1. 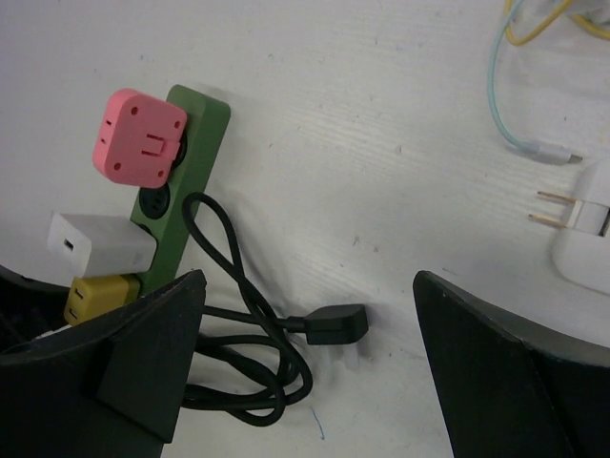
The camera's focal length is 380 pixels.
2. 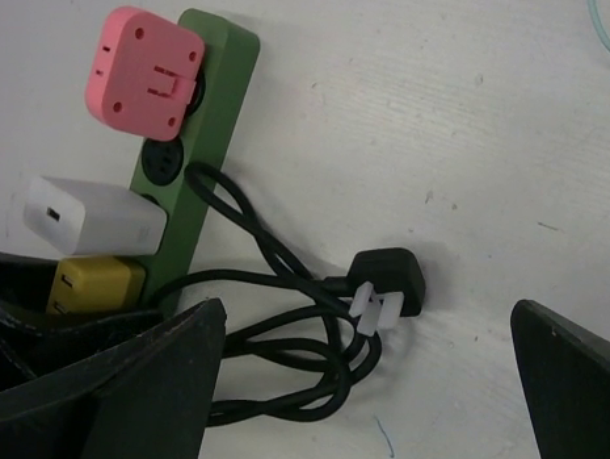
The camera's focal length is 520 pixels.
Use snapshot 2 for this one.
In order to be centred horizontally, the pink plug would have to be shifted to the right.
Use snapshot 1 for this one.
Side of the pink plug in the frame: left.
